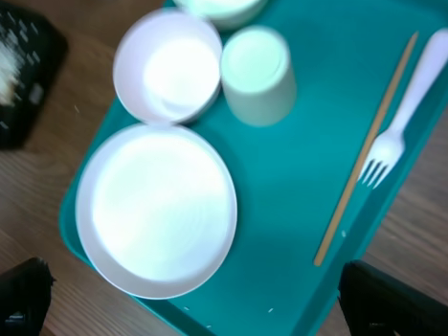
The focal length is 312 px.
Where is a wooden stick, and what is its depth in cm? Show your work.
Position in the image: (367, 150)
Edge pixels: (315, 265), (416, 31)
Span in the image = √((416 − 315)² + (265 − 31)²) = 255 px
Physical span ≈ 24.4 cm
Distance = focal length × physical span / span in the image = 312 × 24.4 / 255 = 29.9 cm
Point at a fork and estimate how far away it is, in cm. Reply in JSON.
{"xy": [408, 106], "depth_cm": 28.5}
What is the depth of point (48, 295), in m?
0.095
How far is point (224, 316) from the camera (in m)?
0.320
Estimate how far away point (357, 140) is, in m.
0.301
